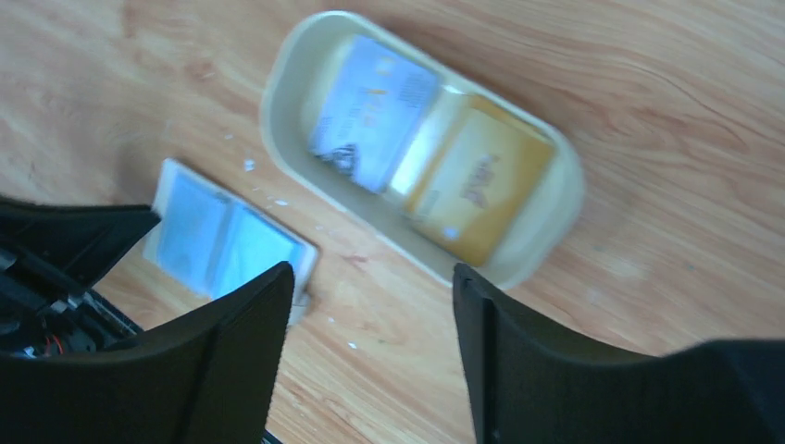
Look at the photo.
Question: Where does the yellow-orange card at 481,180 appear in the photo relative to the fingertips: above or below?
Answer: above

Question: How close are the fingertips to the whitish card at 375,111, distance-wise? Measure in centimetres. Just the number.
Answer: 14.2

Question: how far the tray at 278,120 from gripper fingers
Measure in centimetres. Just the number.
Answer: 15.7

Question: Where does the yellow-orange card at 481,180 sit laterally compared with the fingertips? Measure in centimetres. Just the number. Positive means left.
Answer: -6.2

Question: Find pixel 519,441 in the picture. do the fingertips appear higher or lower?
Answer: higher

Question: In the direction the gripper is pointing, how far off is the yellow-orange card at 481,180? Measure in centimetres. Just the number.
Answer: 9.4

